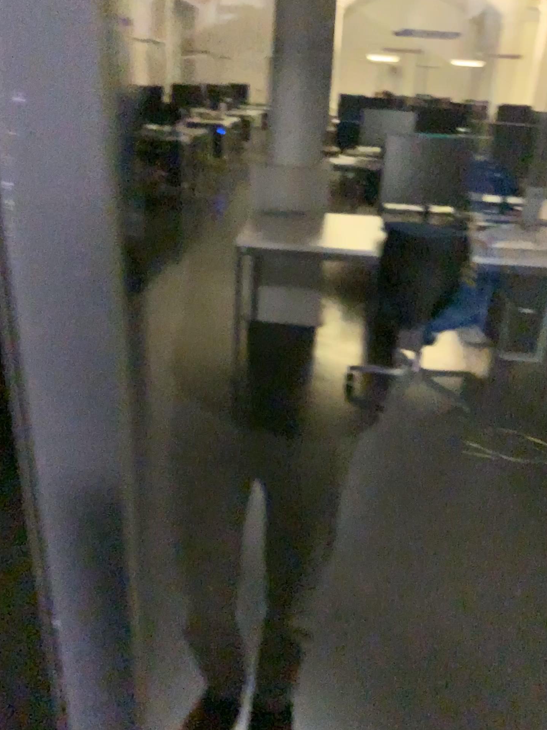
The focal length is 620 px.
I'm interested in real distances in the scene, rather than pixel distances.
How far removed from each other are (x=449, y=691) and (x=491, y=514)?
0.83 meters

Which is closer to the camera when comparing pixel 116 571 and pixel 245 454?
pixel 116 571

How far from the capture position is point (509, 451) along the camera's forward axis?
8.93ft

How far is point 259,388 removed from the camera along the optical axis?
1.02 meters

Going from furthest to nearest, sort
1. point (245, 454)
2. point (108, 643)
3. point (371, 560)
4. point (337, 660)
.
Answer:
point (371, 560) > point (337, 660) > point (245, 454) > point (108, 643)

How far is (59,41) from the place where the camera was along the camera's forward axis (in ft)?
1.04

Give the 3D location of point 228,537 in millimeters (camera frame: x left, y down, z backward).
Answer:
(102, 391, -1406)

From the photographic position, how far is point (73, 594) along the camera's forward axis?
44cm

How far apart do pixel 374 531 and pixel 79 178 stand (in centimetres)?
201

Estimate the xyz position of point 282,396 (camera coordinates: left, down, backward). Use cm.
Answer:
(-2, 5, -99)

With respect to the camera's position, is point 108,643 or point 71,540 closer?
point 71,540

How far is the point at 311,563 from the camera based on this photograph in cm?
114

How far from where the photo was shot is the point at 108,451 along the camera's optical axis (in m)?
0.43

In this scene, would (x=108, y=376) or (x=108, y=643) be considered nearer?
(x=108, y=376)

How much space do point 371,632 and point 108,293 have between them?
5.38 ft

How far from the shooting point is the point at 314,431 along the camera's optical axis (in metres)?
1.01

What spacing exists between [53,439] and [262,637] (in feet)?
4.85

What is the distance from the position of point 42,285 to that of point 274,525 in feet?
5.49

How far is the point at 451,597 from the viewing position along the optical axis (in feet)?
6.25

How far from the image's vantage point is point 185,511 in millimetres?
2182

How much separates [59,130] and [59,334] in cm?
11

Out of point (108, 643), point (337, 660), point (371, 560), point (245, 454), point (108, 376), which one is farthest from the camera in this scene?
point (371, 560)

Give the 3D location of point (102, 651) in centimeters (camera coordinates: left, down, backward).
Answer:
(13, 21, -46)
